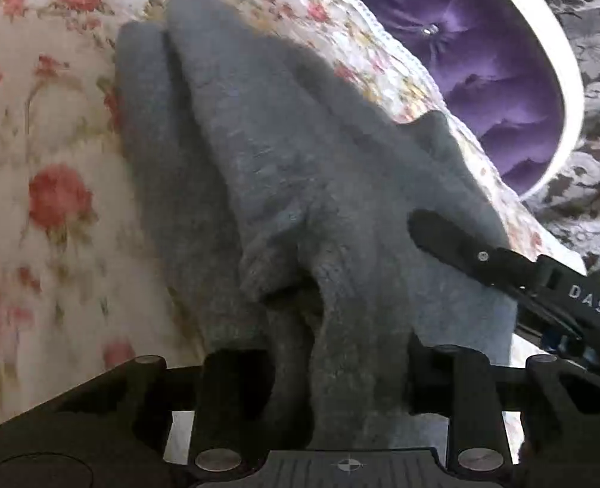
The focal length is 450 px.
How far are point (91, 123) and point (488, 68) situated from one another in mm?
495

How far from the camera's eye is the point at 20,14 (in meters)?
0.127

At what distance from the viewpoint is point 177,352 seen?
0.137 meters

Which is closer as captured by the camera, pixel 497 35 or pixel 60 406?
pixel 60 406

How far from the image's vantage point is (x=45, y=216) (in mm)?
120

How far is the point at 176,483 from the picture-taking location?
5.8 cm

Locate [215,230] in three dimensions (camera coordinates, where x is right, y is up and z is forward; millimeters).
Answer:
(-27, 4, 139)

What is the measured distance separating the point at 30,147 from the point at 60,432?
0.096 meters

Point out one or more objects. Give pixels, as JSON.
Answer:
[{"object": "garment", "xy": [294, 163]}]

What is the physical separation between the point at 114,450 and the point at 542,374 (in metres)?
0.086

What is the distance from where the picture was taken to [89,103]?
0.143 m

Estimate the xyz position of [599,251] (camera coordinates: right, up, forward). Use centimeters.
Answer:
(60.6, -2.1, 75.4)

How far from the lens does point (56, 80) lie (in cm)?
13.4

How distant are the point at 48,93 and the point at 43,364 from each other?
8.9cm

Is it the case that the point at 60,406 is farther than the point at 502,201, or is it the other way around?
the point at 502,201

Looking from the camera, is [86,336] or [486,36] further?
[486,36]

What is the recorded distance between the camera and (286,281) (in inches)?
4.81

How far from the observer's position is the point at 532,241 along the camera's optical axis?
58.8cm
